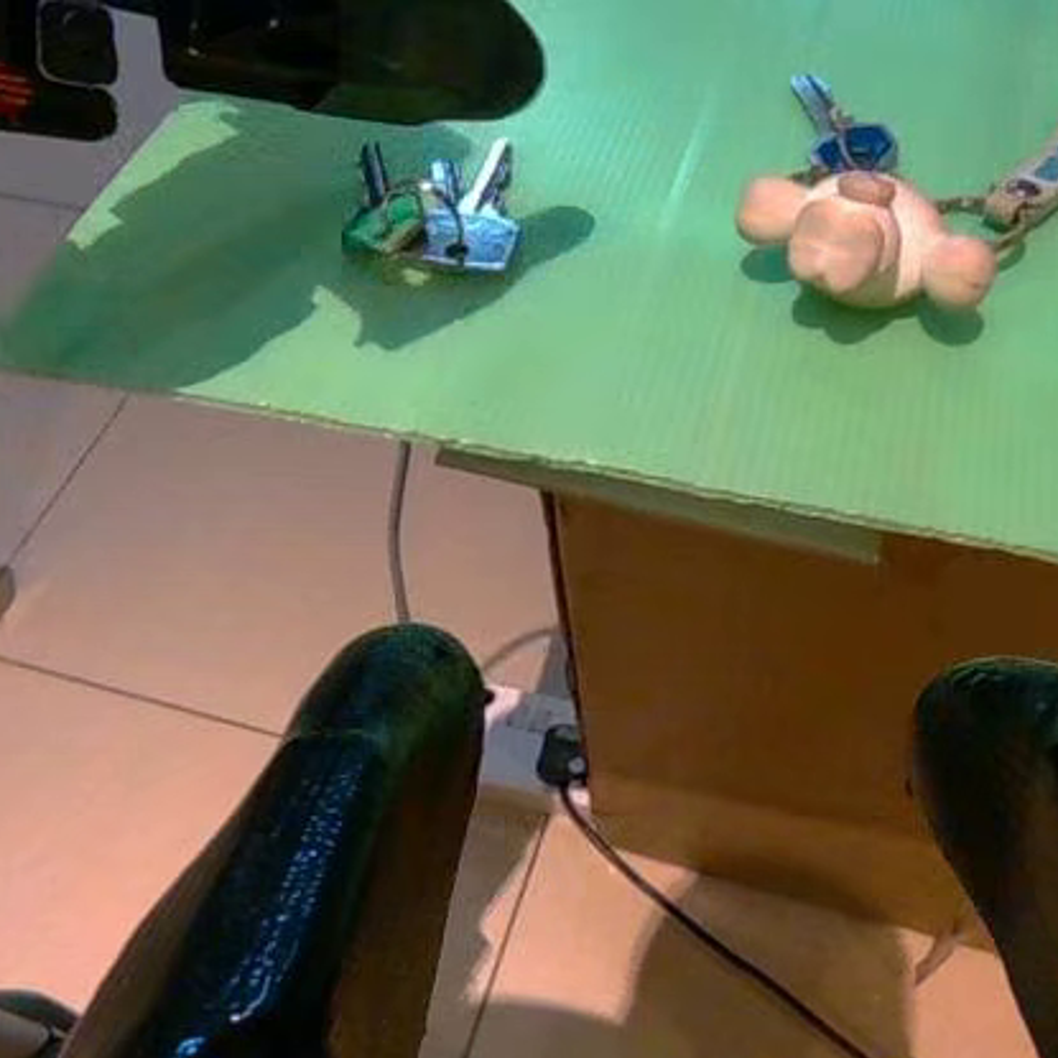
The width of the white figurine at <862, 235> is 1.1 inches.
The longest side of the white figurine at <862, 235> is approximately 2.1 inches.
